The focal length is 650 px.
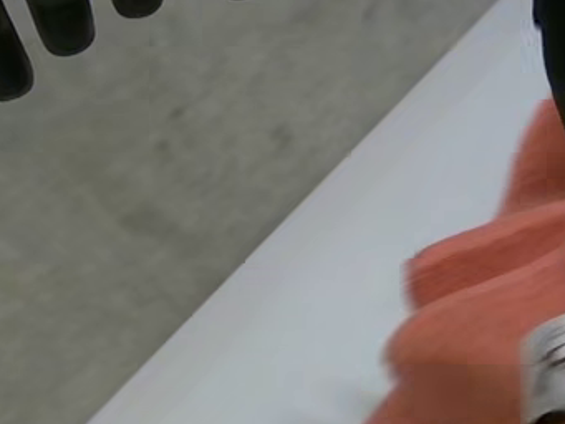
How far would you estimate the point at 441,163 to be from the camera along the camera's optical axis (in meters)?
0.52

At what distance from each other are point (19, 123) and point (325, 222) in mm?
315

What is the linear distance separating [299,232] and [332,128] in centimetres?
17.8

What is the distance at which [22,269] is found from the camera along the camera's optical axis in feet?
2.04

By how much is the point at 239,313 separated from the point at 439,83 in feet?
1.20

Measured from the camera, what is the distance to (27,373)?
0.61 metres

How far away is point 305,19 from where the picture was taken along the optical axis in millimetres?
775

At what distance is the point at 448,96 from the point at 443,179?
0.689 ft

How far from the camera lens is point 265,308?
53.0 centimetres

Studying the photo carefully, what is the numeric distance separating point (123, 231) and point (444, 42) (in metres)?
0.48

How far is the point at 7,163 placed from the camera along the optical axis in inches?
24.55

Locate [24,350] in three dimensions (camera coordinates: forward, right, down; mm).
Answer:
(616, -251, 135)

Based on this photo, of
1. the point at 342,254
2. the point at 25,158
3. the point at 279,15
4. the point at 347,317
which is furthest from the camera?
the point at 279,15

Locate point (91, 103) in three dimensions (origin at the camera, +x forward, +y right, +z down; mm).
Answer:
(662, -195, -111)

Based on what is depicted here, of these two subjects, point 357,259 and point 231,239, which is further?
point 231,239

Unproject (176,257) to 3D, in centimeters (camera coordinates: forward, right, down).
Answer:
(68.8, -11.3, 4.9)

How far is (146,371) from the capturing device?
0.63 metres

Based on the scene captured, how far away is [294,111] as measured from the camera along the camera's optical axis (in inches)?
29.90

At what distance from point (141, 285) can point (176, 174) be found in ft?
0.41

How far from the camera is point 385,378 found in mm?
323

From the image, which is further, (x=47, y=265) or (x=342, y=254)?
(x=47, y=265)

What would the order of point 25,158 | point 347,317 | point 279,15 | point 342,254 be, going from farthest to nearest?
point 279,15 > point 25,158 > point 342,254 > point 347,317

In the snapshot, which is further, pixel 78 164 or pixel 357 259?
pixel 78 164
